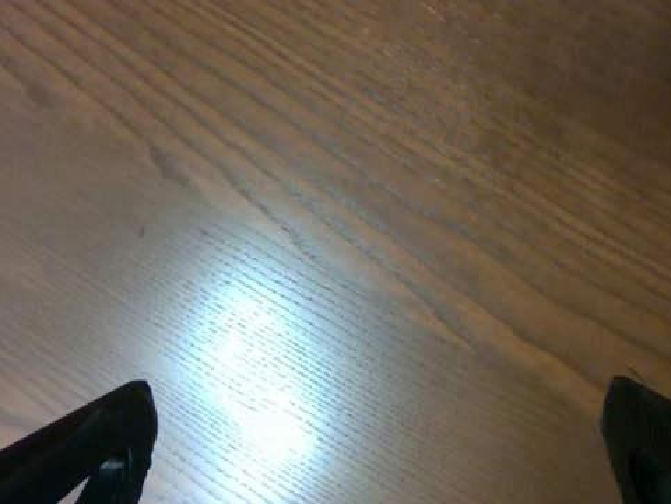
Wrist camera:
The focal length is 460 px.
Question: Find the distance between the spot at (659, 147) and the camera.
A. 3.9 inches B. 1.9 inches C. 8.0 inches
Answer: C

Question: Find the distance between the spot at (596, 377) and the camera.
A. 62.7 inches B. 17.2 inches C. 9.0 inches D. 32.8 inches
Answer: C

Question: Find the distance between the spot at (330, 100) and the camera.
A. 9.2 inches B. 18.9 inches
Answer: A

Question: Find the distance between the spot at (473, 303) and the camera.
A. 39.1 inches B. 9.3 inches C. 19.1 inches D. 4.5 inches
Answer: B

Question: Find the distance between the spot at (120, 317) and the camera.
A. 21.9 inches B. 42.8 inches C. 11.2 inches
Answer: C

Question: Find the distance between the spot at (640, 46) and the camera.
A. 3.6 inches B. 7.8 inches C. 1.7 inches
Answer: B

